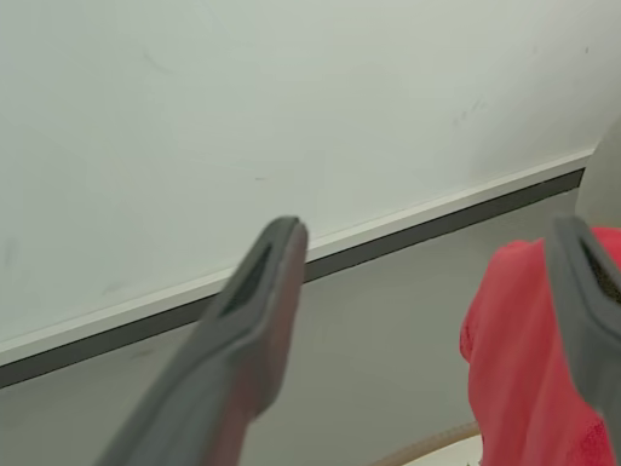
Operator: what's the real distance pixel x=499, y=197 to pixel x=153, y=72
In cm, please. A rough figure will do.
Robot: 55 cm
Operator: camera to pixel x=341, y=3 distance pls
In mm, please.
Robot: It's 637 mm away.
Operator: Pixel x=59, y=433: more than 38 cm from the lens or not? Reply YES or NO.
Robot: YES
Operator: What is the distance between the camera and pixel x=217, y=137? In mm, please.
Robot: The camera is 699 mm from pixel x=217, y=137.
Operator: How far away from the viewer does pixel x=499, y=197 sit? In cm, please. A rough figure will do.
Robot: Looks like 91 cm.
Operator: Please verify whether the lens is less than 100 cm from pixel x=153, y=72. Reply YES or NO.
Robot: YES
